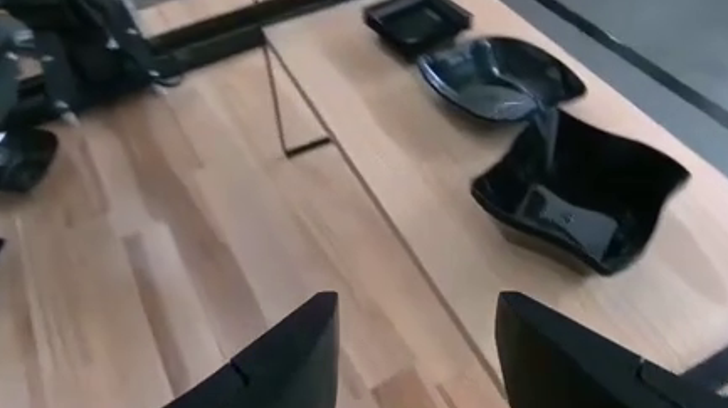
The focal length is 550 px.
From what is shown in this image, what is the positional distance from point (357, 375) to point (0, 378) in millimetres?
288

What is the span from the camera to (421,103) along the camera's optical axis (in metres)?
0.392

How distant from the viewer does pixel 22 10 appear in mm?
572

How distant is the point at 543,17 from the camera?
88.98 inches

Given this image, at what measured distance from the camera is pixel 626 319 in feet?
0.890

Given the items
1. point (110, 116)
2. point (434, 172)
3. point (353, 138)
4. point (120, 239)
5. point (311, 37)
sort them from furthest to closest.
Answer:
point (110, 116), point (120, 239), point (311, 37), point (353, 138), point (434, 172)

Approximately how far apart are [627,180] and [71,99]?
600 millimetres

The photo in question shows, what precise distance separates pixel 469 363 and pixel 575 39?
203.9 centimetres

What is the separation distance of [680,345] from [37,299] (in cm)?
49.7

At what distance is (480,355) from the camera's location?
26.8 centimetres

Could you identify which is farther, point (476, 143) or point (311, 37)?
point (311, 37)

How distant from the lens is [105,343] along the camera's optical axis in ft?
1.477

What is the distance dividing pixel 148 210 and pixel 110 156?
10.1 centimetres

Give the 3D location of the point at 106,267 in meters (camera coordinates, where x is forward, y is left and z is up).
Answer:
(0.501, 0.236, -0.059)

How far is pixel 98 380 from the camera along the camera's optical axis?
42.8 cm

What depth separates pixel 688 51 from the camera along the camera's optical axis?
2059 millimetres

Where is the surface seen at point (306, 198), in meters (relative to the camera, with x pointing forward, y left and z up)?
(0.541, 0.056, 0.005)

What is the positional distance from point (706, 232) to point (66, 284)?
1.650ft

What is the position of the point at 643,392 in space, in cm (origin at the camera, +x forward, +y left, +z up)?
(6.3, -3.3, -2.2)

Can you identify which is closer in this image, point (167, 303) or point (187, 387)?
point (187, 387)

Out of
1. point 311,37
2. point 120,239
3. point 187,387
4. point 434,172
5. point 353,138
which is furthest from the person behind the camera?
point 120,239

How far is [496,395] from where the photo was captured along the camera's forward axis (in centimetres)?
39.9

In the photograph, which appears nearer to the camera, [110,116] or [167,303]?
[167,303]
